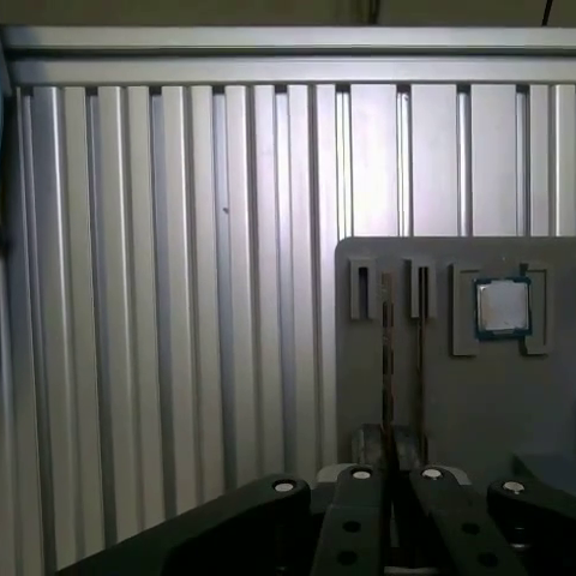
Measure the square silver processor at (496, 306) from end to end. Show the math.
True span: about 3.4 cm
Edge pixels: (476, 307), (529, 305)
Span in the image = sqrt((529 - 476)^2 + (307 - 305)^2) = 53 px
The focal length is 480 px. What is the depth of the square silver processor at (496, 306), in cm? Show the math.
Distance = focal length * true span / span in the image = 480 * 3.4 / 53 = 30.8 cm
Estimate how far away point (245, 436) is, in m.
0.307
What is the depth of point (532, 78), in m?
0.307
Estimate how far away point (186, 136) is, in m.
0.299
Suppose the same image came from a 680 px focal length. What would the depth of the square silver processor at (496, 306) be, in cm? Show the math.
Distance = focal length * true span / span in the image = 680 * 3.4 / 53 = 43.6 cm
